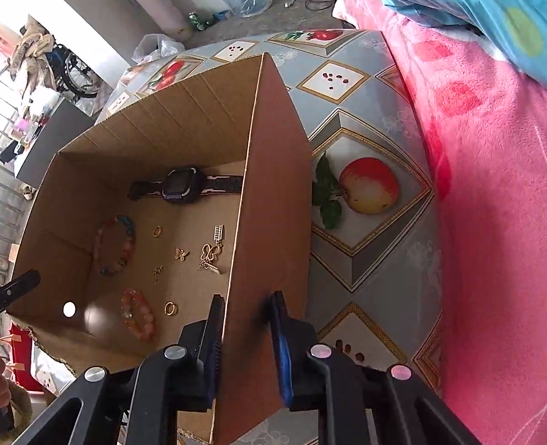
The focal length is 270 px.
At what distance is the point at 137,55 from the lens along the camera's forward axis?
1.338 metres

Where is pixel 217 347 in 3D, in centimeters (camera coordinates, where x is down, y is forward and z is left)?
(4.2, 8.1, 1.8)

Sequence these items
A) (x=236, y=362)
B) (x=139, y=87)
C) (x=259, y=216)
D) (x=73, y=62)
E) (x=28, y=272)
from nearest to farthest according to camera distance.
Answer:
1. (x=236, y=362)
2. (x=259, y=216)
3. (x=28, y=272)
4. (x=139, y=87)
5. (x=73, y=62)

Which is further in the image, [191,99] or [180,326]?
[180,326]

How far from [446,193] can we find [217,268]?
0.220 m

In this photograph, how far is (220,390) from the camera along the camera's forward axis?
0.253 ft

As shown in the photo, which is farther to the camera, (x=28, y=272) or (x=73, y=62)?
(x=73, y=62)

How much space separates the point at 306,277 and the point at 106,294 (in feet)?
0.787

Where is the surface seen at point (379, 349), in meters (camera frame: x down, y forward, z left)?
(0.093, 0.173, -0.082)

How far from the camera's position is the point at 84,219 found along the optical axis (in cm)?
29.3

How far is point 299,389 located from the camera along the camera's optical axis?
64 mm

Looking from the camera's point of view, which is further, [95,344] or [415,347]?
[95,344]

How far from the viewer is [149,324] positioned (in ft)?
0.743

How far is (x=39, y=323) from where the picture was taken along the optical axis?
19.5cm

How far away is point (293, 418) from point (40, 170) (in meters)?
1.694

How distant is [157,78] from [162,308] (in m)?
0.452

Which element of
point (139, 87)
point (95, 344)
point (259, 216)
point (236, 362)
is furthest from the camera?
point (139, 87)

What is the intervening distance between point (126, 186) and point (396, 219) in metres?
0.330

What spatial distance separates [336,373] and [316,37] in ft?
1.370

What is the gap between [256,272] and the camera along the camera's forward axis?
113 millimetres

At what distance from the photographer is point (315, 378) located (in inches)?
2.71

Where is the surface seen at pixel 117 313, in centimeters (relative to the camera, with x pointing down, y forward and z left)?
(10.1, 25.0, 17.4)

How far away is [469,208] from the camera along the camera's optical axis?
6.83 inches
